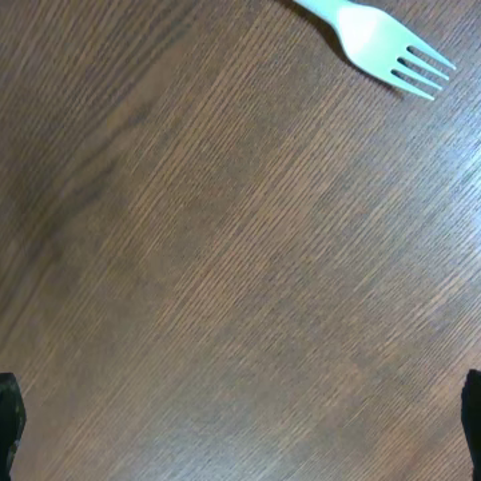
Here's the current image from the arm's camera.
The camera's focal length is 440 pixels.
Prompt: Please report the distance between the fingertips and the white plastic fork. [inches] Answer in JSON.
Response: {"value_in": 7.1}

